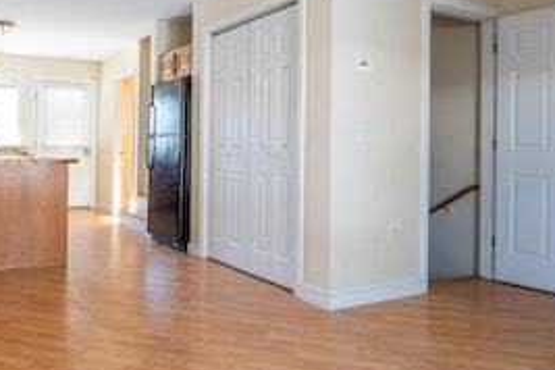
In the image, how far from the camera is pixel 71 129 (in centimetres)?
726

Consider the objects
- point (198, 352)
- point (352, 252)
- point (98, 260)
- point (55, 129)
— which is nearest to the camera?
point (198, 352)

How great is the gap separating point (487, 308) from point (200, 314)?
1.92 m

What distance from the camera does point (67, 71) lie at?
711 cm

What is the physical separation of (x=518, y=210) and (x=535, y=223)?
0.46 feet

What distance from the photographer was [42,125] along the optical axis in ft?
22.7

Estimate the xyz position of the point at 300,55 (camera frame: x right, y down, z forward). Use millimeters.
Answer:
(107, -928, 3484)

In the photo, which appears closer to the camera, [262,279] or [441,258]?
[262,279]

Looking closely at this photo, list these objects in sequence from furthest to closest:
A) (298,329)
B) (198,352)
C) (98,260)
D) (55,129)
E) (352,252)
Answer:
(55,129)
(98,260)
(352,252)
(298,329)
(198,352)

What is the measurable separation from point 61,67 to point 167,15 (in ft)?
9.84

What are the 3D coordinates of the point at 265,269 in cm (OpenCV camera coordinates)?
(-17, 64, 393)

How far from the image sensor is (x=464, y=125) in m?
4.86

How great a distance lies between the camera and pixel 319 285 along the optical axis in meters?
3.40

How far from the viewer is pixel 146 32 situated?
225 inches

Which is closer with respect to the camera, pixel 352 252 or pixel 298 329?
pixel 298 329

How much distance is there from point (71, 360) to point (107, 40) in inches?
198

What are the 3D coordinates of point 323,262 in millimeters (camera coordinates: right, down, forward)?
(229, 494, 3384)

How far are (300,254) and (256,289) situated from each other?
16.8 inches

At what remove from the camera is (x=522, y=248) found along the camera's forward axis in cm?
443

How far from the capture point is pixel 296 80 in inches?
140

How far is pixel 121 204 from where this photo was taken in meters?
7.08

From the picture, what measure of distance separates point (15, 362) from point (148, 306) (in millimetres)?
1043

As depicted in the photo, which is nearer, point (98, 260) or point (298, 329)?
point (298, 329)
